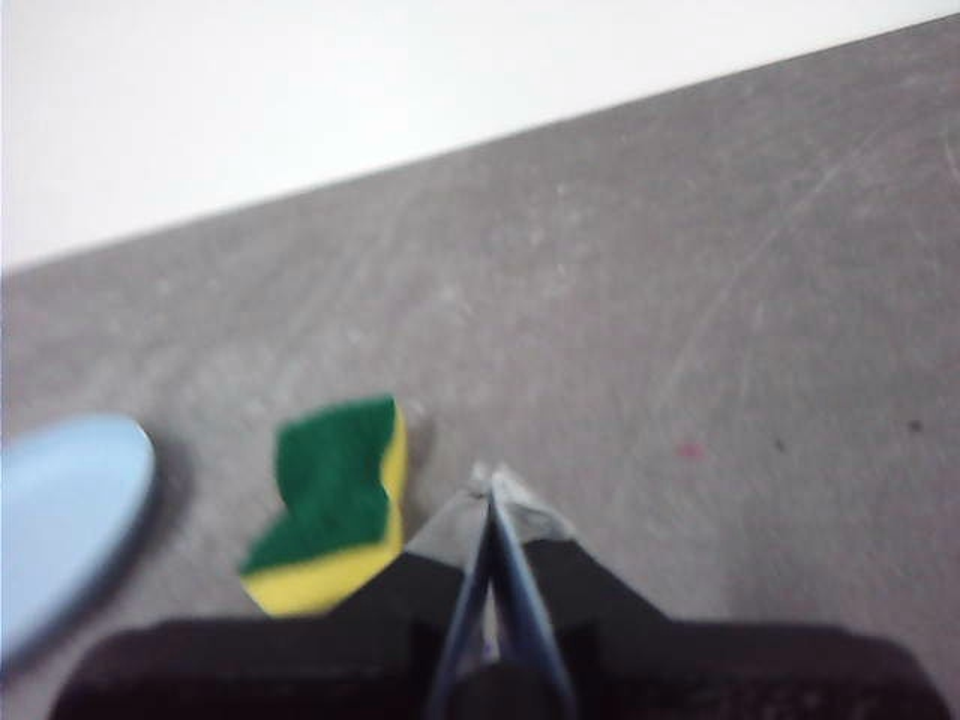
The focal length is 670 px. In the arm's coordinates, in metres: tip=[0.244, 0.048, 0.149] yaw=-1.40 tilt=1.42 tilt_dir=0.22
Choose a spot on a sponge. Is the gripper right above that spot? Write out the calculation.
Sponge: at (333, 503)
Going straight down, the gripper lands: below the picture
Gap right in the picture ≈ -0.102 m
Gap up in the picture ≈ 0.128 m
Picture right, in the arm's axes = (cos(yaw), sin(yaw)) = (cos(-1.40), sin(-1.40)) = (0.170, -0.985)
Picture up, in the arm's axes = (-sin(yaw), cos(yaw)) = (0.985, 0.170)
Move = gap right · picture right + gap up · picture up = -0.102 · (0.170, -0.985) + 0.128 · (0.985, 0.170) = (0.109, 0.122) m
Goal = tip + move = (0.244, 0.048) + (0.109, 0.122) = (0.353, 0.170) m
Length of the move = √(0.109² + 0.122²) = 0.164 m
Lined up (within 0.02 m)? 0.164 ≥ 0.02, so no
